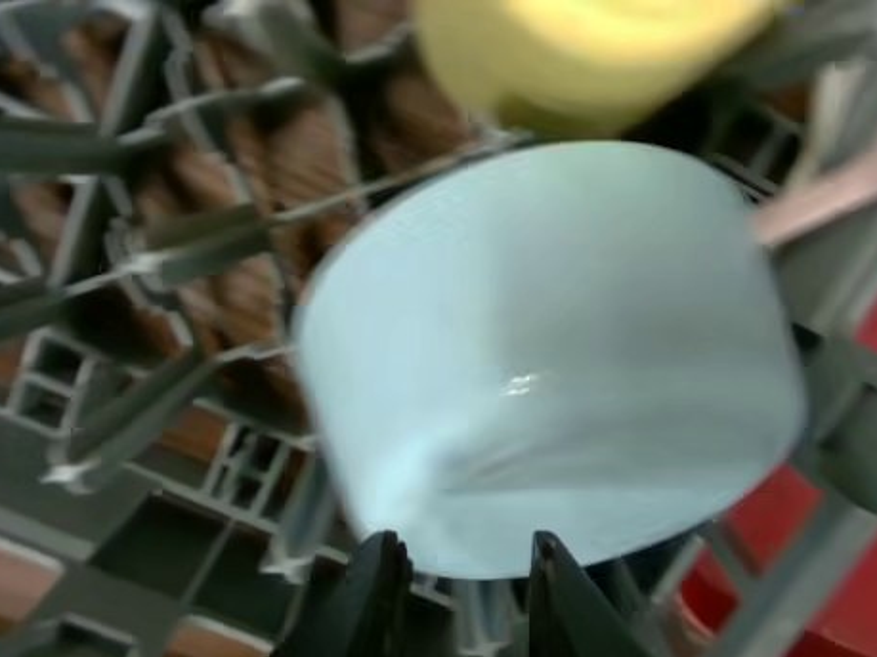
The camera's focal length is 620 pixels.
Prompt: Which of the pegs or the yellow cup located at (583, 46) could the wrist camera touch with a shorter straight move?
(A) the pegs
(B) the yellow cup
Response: (B) the yellow cup

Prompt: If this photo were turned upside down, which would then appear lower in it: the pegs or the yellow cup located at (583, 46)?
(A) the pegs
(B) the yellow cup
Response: (B) the yellow cup

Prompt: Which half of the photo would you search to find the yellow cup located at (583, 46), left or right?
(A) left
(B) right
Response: (B) right

